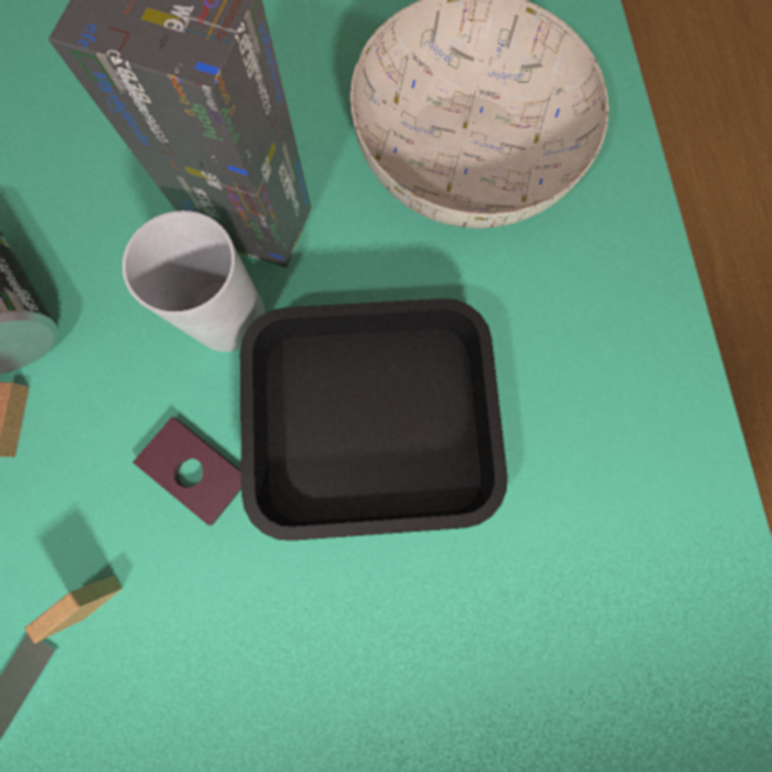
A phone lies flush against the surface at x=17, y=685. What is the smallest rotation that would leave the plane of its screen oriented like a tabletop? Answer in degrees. 0
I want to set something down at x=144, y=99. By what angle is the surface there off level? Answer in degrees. 90
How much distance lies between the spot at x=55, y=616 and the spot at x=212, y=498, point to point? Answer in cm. 11
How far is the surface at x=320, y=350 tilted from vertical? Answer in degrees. 90
